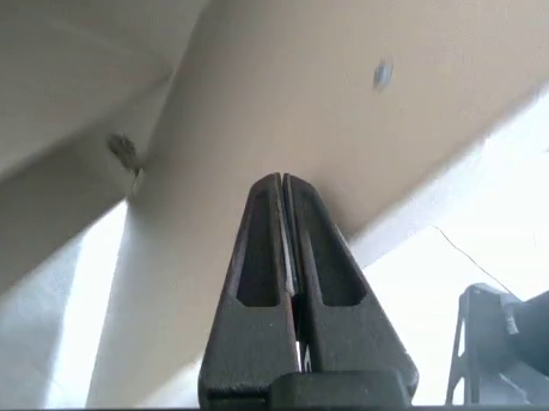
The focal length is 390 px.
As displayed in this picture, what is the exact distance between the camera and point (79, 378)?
1.990 feet

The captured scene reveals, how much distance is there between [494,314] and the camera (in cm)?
47.3

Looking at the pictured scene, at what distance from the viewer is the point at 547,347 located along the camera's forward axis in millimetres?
419

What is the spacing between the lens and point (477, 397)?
1.370 ft

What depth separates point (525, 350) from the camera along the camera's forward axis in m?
0.434

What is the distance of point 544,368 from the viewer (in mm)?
423

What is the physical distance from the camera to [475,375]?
0.431 meters

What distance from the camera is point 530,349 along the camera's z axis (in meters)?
0.430

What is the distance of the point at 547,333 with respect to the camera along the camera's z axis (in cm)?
42.0
